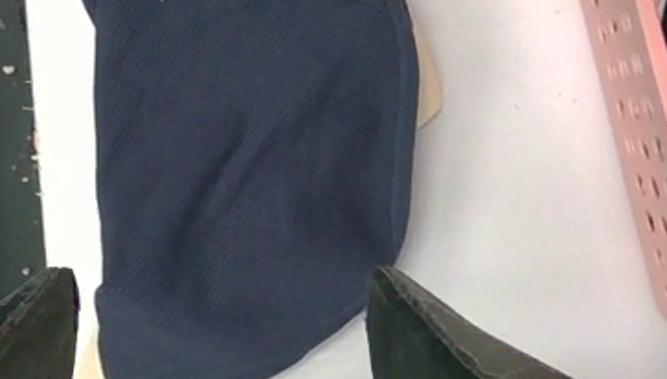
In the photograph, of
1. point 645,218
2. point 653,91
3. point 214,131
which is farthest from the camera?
point 645,218

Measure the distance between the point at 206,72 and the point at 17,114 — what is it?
0.107 meters

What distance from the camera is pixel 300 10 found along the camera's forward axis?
30.2 centimetres

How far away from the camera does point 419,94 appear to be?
1.119 ft

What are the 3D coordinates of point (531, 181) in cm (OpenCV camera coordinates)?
(8.1, -0.3, 34.5)

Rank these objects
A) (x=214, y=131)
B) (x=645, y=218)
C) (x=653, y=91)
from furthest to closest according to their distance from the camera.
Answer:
(x=645, y=218), (x=214, y=131), (x=653, y=91)

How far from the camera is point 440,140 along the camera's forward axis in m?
0.344

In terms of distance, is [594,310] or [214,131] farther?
[594,310]

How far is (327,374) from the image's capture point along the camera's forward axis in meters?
0.349

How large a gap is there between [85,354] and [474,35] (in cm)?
22.0

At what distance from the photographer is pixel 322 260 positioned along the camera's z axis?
30.6cm

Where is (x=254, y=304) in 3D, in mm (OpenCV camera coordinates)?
(-30, 43, 298)

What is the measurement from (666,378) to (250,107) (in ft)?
0.678

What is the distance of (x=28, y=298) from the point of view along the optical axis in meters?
0.117

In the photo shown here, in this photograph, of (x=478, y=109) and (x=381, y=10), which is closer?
(x=381, y=10)

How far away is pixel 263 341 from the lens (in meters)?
0.309

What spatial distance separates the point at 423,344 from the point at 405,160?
0.211 metres

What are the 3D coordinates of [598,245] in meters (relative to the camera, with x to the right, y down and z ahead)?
(0.108, 0.023, 0.346)

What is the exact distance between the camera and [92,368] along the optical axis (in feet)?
1.142

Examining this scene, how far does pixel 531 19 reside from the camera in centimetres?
34.2

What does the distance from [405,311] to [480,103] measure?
23.5 cm

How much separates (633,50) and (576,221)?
0.275 feet

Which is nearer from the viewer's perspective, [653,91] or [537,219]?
[653,91]
